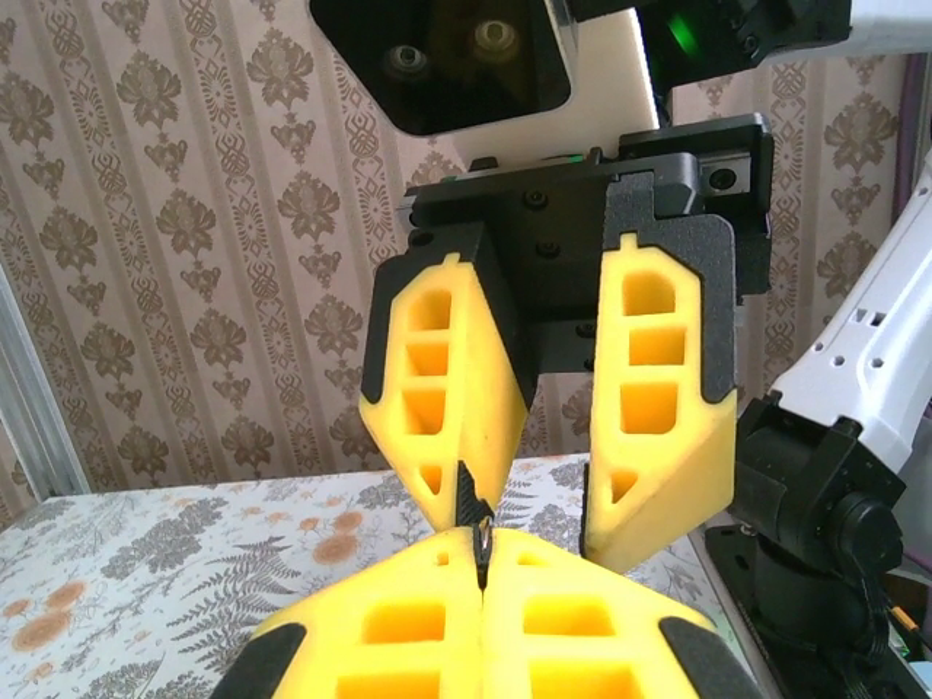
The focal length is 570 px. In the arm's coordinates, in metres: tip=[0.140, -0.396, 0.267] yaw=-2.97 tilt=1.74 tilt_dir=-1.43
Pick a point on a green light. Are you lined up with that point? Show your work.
Green light: at (683, 29)
Spot straight below the gripper: below the picture
Offset right in the picture ≈ 0.089 m
Offset up in the picture ≈ 0.141 m
Picture right, in the arm's axes = (cos(yaw), sin(yaw)) = (cos(-2.97), sin(-2.97)) = (-0.985, -0.171)
Picture up, in the arm's axes = (-sin(yaw), cos(yaw)) = (0.171, -0.985)
Move = offset right × picture right + offset up × picture up = 0.089 × (-0.985, -0.171) + 0.141 × (0.171, -0.985) = (-0.064, -0.154) m
New position = tip + move = (0.140, -0.396) + (-0.064, -0.154) = (0.076, -0.550) m
Length of the move = √((-0.064)² + (-0.154)²) = 0.167 m
Lined up (within 0.02 m)? 0.167 ≥ 0.02, so no
